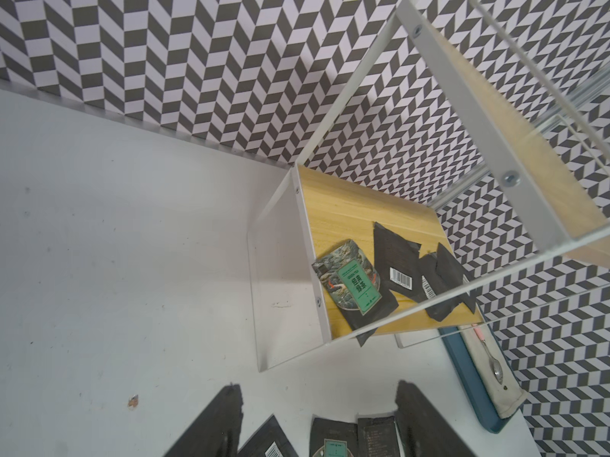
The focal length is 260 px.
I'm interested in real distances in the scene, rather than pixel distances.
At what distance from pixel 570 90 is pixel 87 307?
99.1 centimetres

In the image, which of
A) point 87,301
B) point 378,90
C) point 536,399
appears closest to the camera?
point 87,301

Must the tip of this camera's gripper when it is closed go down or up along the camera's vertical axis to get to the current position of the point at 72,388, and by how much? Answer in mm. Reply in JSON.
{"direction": "down", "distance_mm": 94}

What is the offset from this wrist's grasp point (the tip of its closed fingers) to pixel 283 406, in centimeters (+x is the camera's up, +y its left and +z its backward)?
(-17.3, 2.7, -24.3)

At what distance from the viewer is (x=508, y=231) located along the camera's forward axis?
0.718m

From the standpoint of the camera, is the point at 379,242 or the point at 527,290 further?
the point at 527,290

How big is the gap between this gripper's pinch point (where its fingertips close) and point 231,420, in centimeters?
2.7

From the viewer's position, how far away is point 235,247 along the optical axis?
418 mm

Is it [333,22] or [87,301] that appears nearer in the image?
[87,301]

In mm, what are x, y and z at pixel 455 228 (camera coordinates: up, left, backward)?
(-2, -483, -834)

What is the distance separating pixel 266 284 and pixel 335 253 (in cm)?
19.4

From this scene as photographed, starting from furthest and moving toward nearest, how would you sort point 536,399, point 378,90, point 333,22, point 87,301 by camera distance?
point 536,399 → point 378,90 → point 333,22 → point 87,301

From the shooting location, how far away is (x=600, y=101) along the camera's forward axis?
0.595 metres

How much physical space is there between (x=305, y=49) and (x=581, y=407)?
0.897 meters

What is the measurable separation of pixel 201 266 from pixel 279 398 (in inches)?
8.08

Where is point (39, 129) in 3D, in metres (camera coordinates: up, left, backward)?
(0.129, 0.371, -0.356)

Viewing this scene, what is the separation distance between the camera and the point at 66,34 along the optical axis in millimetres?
334

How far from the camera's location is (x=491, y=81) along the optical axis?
1.767 ft

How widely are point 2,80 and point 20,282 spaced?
287 millimetres

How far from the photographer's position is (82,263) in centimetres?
29.8

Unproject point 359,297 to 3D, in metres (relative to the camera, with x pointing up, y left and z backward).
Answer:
(-0.065, -0.054, -0.254)

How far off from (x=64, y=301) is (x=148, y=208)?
0.479ft

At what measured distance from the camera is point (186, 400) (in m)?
0.285

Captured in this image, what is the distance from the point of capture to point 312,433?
1.098ft

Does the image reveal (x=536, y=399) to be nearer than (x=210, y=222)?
No

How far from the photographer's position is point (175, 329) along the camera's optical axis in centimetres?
31.4

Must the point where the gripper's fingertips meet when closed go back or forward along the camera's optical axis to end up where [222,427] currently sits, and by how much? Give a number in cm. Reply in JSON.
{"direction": "back", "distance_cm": 2.2}
